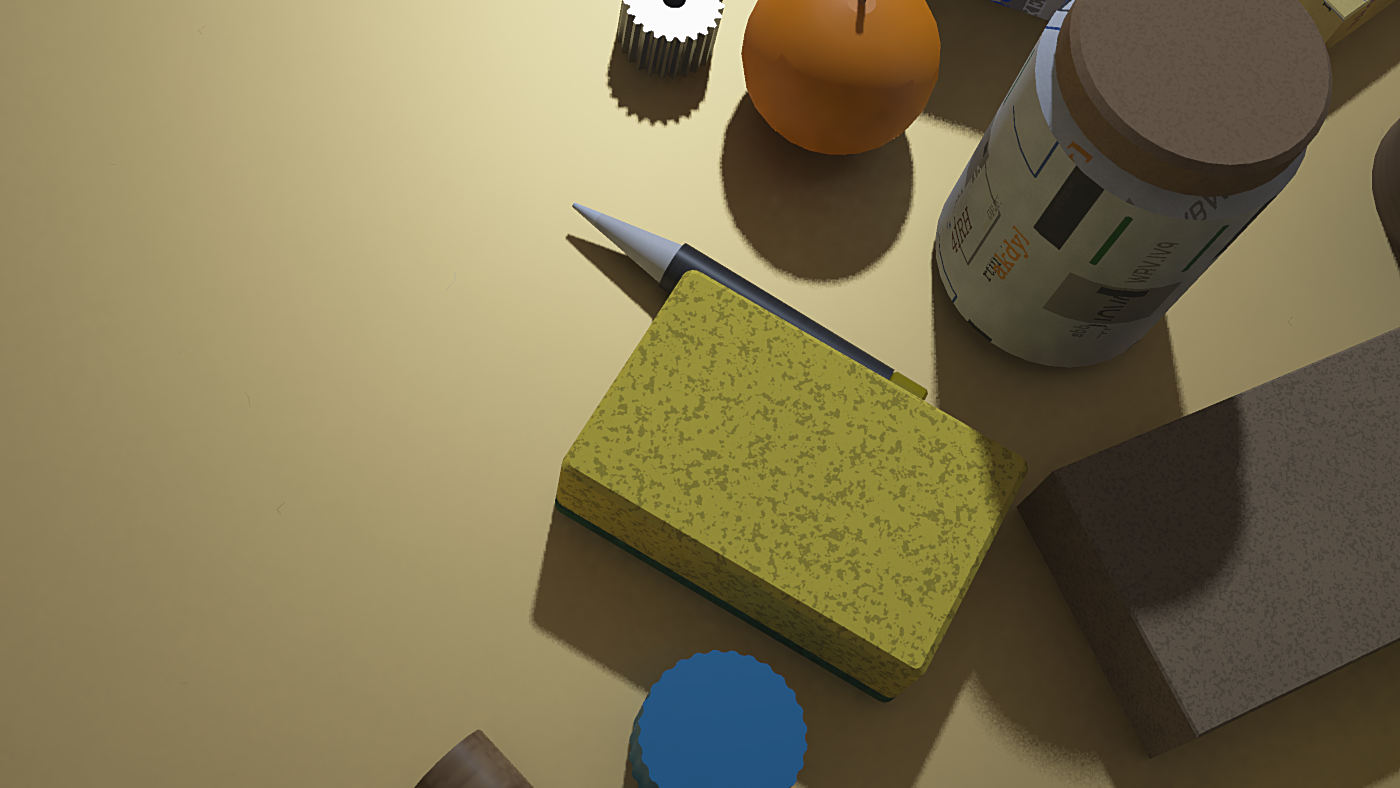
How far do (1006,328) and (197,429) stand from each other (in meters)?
0.245

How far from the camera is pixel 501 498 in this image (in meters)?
0.483

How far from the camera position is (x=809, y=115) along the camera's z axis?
1.655 feet

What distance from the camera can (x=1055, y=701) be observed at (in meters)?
0.483

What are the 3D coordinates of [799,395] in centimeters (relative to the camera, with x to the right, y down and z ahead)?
(2.8, 0.0, 46.8)

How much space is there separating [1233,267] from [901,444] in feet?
0.514

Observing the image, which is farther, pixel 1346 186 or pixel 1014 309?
pixel 1346 186

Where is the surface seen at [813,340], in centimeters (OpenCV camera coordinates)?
(3.3, -1.6, 47.6)

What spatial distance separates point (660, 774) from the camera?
0.433m

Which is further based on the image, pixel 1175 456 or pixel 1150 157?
pixel 1175 456

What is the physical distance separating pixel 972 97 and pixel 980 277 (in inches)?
3.53

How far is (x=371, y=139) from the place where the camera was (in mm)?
521

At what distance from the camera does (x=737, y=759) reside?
0.438 m

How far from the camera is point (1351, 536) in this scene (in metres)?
0.478

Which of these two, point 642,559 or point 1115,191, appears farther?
point 642,559

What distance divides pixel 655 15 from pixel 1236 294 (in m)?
0.213

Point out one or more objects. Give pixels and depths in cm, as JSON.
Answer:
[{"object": "sponge", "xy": [790, 486], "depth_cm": 45.8}, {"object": "gear", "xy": [669, 34], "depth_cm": 52.5}]

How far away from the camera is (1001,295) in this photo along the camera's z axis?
0.495 meters
